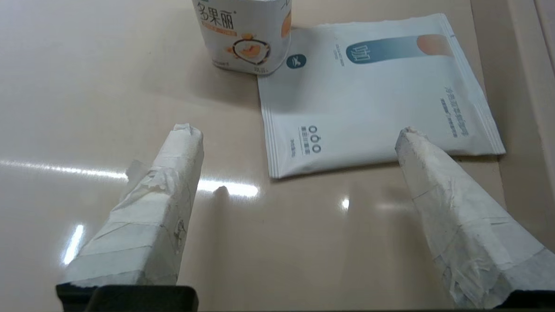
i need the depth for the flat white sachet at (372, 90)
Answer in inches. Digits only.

6.8

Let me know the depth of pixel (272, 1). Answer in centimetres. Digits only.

13.2

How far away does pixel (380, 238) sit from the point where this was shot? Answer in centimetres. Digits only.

14.5

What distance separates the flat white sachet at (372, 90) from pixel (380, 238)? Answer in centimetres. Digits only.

8.0

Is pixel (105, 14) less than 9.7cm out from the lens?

no

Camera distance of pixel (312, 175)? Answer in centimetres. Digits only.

15.8

